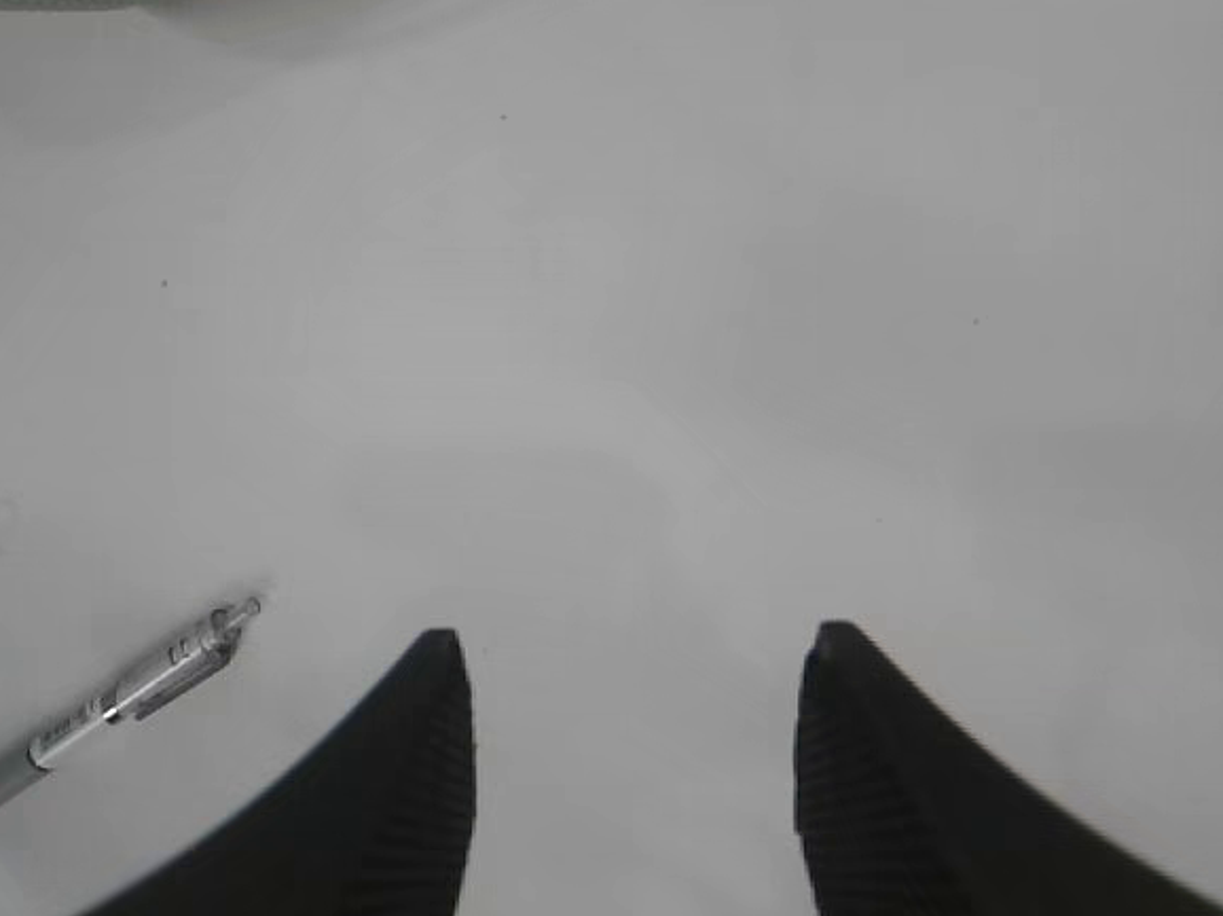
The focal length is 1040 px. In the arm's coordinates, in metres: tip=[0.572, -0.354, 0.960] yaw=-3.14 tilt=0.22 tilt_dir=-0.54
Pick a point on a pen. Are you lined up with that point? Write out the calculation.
Pen: at (113, 705)
Spot straight below the gripper: (734, 344)
Offset right in the picture: about -0.190 m
Offset up in the picture: about -0.121 m
Picture right, in the arm's axes = (cos(yaw), sin(yaw)) = (cos(-3.14), sin(-3.14)) = (-1.000, -0.002)
Picture up, in the arm's axes = (-sin(yaw), cos(yaw)) = (0.002, -1.000)
Move = offset right * picture right + offset up * picture up = -0.190 * (-1.000, -0.002) + (-0.121) * (0.002, -1.000) = (0.190, 0.121) m
Goal = tip + move = (0.572, -0.354) + (0.190, 0.121) = (0.762, -0.233) m
Length of the move = sqrt(0.190^2 + 0.121^2) = 0.225 m
Lined up (within 0.02 m)? 0.225 >= 0.02, so no
